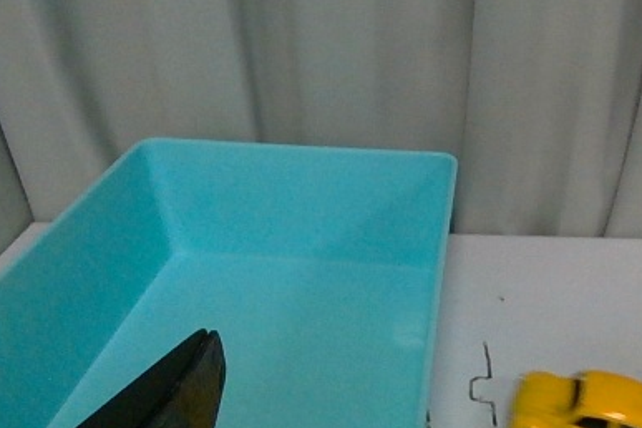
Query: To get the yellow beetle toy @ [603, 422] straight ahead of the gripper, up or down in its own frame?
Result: To aim directly at the yellow beetle toy @ [603, 422], the end effector must shift, in its own frame, down.
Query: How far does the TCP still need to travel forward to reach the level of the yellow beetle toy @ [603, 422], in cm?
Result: Along the tool axis, the yellow beetle toy @ [603, 422] sits beyond the tool tip by 18.0cm.
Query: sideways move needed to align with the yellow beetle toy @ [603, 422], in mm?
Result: With respect to the gripper tips, the lateral displacement of the yellow beetle toy @ [603, 422] is 95mm right.
